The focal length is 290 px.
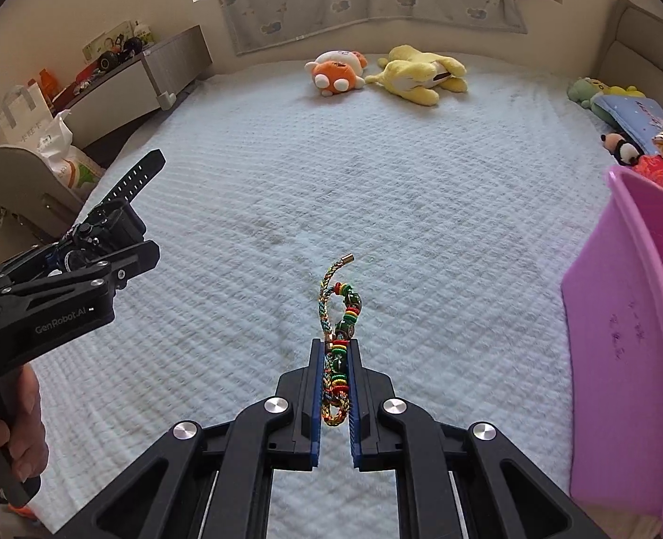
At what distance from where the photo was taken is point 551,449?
7.84 inches

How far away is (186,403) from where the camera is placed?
28.3 centimetres

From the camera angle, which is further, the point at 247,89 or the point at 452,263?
the point at 247,89

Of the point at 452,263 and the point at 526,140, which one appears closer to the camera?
the point at 452,263

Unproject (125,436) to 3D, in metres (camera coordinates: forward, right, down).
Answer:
(0.258, -0.272, 0.214)

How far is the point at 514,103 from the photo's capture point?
1.922 ft

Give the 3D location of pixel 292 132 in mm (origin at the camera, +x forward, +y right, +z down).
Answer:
(551, -82, -287)

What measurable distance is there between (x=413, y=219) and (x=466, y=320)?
160 millimetres

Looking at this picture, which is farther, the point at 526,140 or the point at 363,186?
the point at 526,140

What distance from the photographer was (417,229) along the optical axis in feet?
1.241

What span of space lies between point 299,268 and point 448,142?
0.378m

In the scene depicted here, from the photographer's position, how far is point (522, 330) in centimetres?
28.3

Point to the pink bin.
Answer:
(637, 339)

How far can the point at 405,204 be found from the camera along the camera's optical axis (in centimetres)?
40.7

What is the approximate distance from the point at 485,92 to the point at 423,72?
0.264m

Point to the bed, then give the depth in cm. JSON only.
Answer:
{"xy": [378, 189], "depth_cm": 42.9}

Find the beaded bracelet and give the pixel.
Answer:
(339, 339)

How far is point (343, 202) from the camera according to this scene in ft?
1.378

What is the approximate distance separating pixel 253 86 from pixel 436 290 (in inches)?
32.85

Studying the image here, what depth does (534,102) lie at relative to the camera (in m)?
0.596
